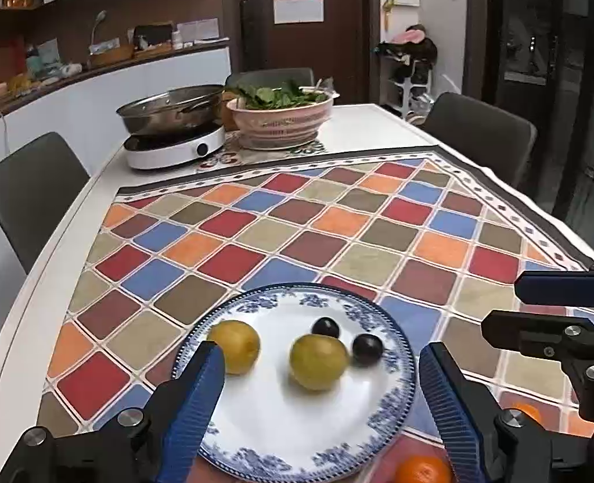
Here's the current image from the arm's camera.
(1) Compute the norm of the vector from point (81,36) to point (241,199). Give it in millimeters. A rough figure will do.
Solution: 1960
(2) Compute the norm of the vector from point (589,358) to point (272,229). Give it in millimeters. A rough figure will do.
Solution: 449
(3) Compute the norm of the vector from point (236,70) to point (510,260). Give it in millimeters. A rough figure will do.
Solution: 1915
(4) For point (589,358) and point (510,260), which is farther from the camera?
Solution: point (510,260)
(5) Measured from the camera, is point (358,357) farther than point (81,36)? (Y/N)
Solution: N
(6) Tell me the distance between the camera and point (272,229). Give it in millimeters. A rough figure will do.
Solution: 512
